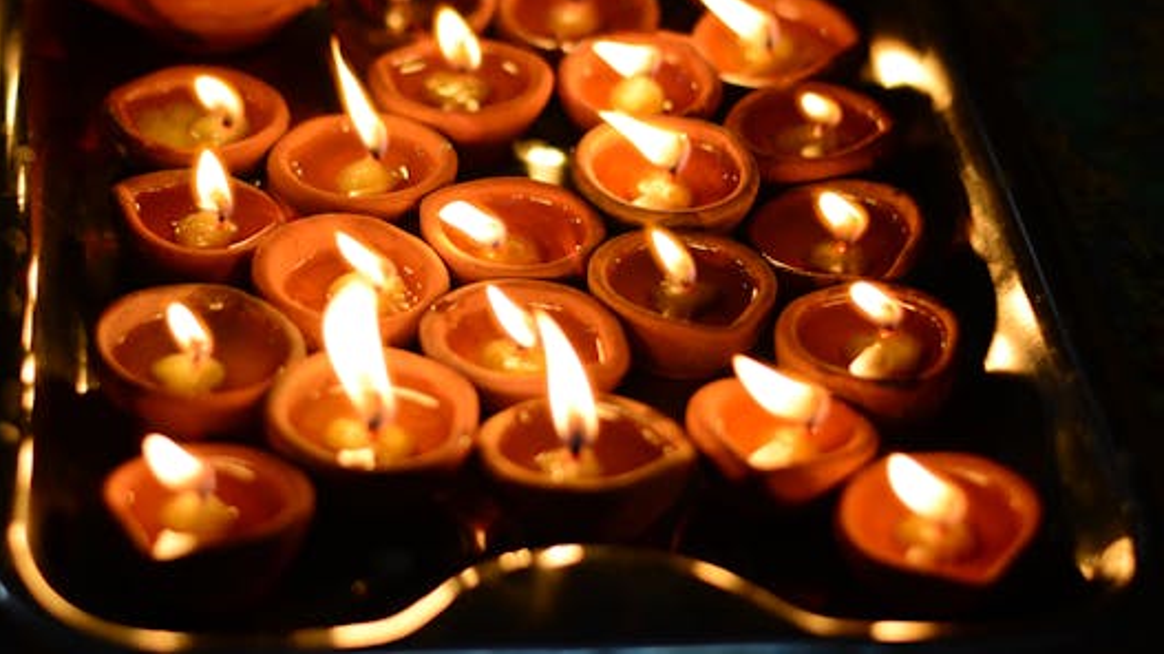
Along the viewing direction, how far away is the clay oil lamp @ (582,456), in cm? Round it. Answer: 76 centimetres from the camera.
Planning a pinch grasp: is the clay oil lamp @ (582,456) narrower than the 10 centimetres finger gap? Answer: yep
